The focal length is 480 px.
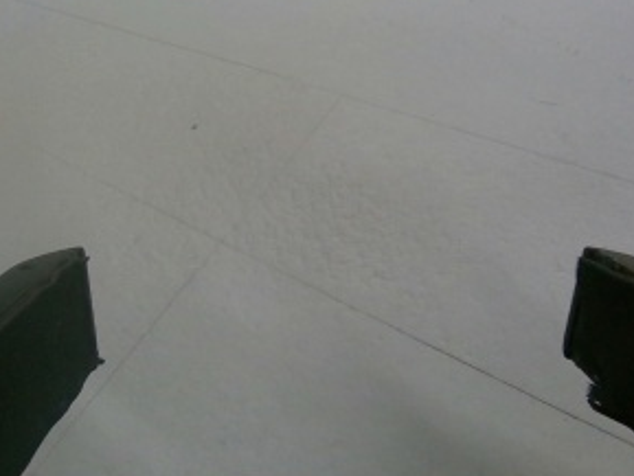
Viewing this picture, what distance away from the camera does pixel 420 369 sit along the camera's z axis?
14.8 cm

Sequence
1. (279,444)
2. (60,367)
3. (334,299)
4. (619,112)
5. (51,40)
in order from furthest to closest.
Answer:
(51,40)
(619,112)
(334,299)
(279,444)
(60,367)

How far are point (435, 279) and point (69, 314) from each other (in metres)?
0.12

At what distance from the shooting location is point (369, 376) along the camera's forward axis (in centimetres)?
14.8

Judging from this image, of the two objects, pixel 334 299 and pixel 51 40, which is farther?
pixel 51 40

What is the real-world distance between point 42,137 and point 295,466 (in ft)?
0.62

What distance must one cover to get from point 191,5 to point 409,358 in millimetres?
242

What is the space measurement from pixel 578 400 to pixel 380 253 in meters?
0.07

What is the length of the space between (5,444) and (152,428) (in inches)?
3.38

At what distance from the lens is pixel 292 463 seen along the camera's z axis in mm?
135

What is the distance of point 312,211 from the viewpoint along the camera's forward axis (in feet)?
0.61

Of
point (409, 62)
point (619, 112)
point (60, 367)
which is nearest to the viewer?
point (60, 367)

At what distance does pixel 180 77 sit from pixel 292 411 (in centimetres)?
17.6

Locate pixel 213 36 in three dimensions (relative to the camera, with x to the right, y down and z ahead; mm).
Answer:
(-57, -111, 258)

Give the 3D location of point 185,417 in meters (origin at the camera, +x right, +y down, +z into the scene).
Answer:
(-0.040, 0.055, 0.144)

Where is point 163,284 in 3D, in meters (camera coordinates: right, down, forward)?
(-0.056, 0.017, 0.171)

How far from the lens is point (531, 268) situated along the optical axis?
0.17m

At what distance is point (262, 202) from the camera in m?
0.19

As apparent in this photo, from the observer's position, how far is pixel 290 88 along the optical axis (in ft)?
0.75

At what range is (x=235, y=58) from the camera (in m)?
0.24

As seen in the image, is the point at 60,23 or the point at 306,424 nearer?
the point at 306,424

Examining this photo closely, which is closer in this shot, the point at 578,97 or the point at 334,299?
the point at 334,299

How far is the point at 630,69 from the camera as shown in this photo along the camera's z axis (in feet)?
0.72
